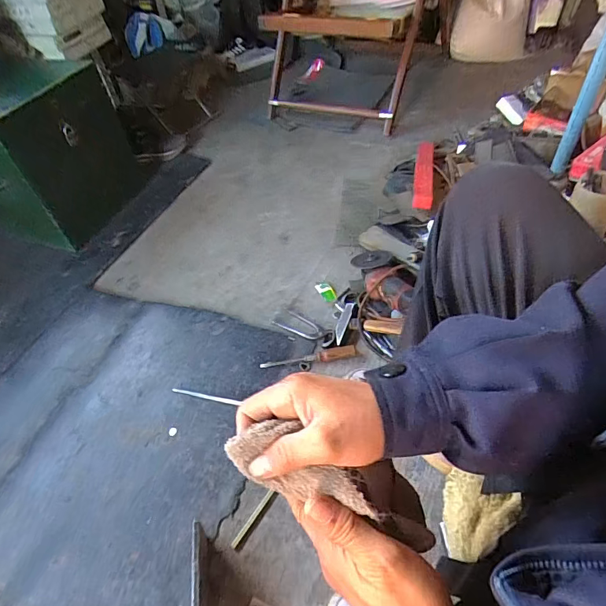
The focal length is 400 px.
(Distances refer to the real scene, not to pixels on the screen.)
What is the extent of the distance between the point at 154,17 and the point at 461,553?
4.749 feet

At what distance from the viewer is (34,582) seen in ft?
2.087

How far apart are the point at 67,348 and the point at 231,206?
0.588m

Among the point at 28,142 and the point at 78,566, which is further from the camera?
the point at 28,142

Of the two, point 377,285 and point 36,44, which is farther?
point 36,44

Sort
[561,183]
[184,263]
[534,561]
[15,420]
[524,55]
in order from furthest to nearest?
[524,55] > [184,263] > [561,183] > [15,420] > [534,561]

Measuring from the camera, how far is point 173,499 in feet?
2.309

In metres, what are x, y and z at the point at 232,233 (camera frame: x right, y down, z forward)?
(-0.203, -0.200, 1.159)

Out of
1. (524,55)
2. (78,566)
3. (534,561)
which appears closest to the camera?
(534,561)

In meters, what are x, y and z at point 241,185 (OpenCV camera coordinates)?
(-0.195, -0.371, 1.281)

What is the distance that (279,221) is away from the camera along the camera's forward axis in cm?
118.6

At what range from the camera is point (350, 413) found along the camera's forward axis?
0.932ft

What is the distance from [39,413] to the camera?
2.687ft

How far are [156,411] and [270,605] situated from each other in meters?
0.401

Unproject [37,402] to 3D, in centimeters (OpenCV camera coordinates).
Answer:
(-54.8, 20.6, 83.7)

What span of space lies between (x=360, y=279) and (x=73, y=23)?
3.443ft

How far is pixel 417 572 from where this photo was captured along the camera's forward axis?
264mm

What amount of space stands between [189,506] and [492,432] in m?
0.587

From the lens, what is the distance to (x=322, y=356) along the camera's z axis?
0.879 metres

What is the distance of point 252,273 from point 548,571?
913 mm

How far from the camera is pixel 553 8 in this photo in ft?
3.793

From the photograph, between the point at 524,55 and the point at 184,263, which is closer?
the point at 184,263

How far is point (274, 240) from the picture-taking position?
115.0 cm
